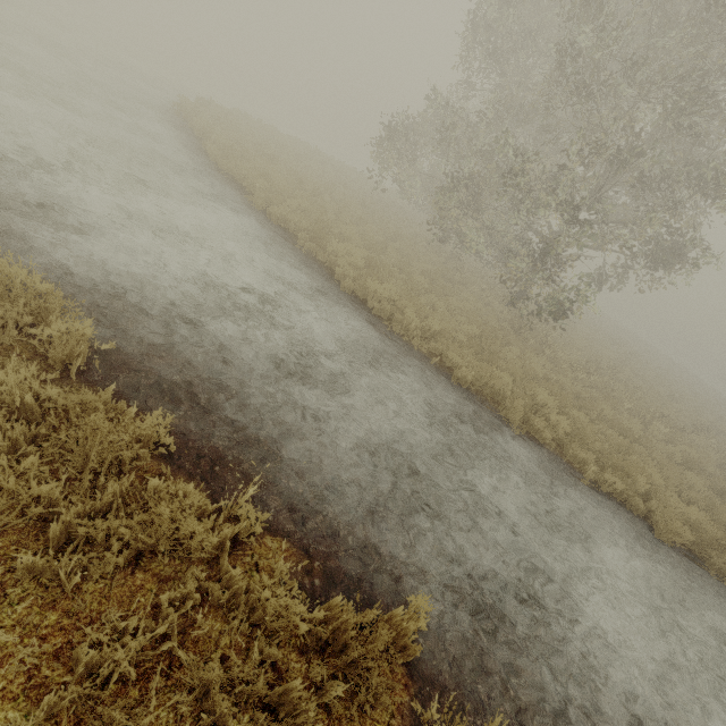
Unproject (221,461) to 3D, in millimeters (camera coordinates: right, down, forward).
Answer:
(-1558, 1082, 4004)

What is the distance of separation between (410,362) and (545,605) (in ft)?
16.4

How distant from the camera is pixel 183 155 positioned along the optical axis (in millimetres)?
12023

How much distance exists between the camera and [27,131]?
8133 mm

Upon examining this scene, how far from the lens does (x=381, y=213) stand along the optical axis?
2023cm

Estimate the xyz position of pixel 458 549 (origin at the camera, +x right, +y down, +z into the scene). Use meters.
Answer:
(1.27, 2.47, 4.80)

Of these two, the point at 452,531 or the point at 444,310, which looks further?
the point at 444,310

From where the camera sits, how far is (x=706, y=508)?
9133 mm

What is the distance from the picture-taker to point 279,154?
19.5 m

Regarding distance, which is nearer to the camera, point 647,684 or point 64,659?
point 64,659

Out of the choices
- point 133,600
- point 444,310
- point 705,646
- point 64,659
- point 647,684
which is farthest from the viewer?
point 444,310

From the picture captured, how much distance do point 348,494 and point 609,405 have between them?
10.7 m

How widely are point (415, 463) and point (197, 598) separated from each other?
361cm

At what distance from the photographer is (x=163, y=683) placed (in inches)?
97.3

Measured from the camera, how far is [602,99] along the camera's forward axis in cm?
1155

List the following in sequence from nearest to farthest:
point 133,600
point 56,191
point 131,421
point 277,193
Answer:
point 133,600 < point 131,421 < point 56,191 < point 277,193

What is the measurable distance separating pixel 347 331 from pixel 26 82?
12259 mm

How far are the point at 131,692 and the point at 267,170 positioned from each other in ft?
48.6

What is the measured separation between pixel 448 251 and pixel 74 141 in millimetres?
17018

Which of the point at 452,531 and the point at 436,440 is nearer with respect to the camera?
the point at 452,531

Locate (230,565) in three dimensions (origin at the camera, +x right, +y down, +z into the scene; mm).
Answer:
(-1178, 1804, 3234)

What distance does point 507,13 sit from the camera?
12.7 m
